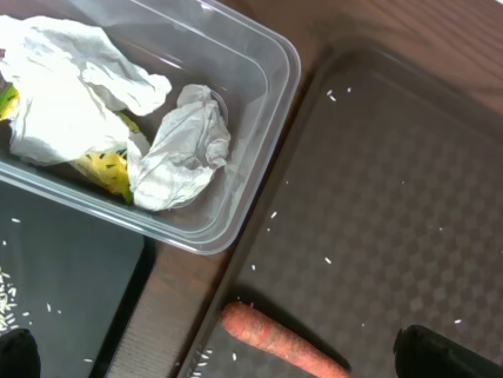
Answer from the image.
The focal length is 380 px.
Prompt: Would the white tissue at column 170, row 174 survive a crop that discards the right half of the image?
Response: yes

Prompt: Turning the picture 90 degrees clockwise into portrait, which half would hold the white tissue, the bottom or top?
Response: top

